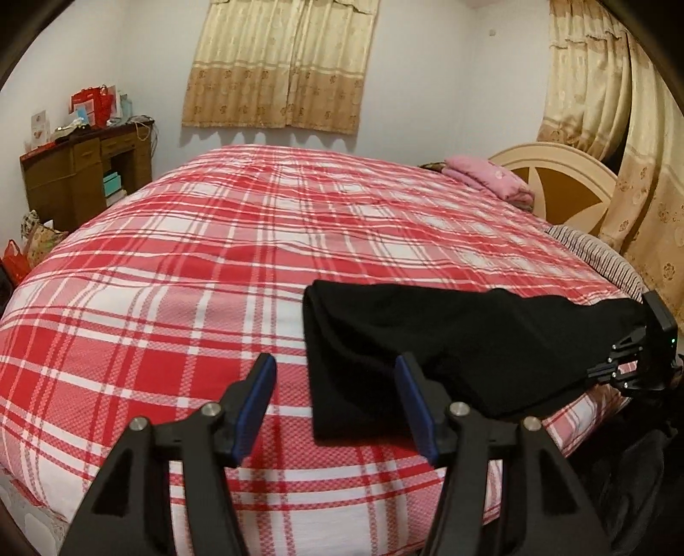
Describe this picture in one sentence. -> A robot gripper is held over a bed in a bedroom, where a black piece of fabric lies on a plaid cover, with another gripper visible at the right.
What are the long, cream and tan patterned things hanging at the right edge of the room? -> They are curtains.
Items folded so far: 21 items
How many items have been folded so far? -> So far, 21 items have been folded.
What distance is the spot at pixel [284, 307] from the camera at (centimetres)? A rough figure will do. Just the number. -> 22
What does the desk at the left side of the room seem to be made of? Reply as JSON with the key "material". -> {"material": "wood"}
